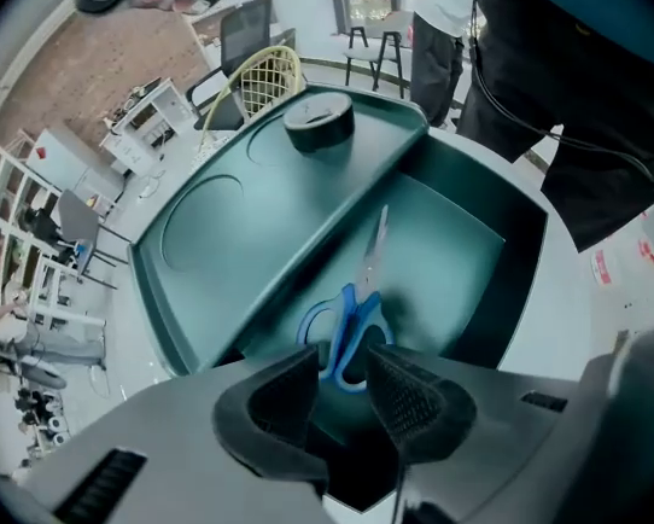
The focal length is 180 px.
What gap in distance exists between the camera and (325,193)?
118 mm

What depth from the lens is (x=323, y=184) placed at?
0.12m

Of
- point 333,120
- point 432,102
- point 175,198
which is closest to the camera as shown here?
point 333,120

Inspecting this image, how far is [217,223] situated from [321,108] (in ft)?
0.42

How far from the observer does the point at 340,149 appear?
5.02 inches

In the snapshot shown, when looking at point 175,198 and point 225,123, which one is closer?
point 175,198

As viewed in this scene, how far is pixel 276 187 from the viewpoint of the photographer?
12.6 centimetres

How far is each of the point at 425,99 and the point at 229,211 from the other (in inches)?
50.92

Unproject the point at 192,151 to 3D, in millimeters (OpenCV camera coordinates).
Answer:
(-1596, -1274, 1677)

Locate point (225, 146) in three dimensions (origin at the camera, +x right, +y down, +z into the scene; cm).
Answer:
(-10.1, -11.1, 14.8)

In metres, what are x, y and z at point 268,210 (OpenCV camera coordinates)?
(-0.041, -0.035, 0.122)

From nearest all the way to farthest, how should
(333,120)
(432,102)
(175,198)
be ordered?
(333,120) → (175,198) → (432,102)

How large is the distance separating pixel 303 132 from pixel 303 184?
0.136 feet

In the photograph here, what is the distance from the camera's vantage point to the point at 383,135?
124 mm

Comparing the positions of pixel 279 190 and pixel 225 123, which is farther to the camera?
pixel 225 123

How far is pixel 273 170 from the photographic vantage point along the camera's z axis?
0.13 meters

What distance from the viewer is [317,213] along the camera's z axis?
115mm

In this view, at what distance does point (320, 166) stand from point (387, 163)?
0.161ft

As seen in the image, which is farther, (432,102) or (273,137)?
(432,102)

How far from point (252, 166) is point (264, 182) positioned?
0.087ft

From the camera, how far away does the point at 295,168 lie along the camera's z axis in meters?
0.13

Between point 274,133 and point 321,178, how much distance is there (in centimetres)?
8.0

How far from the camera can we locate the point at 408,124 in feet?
0.40
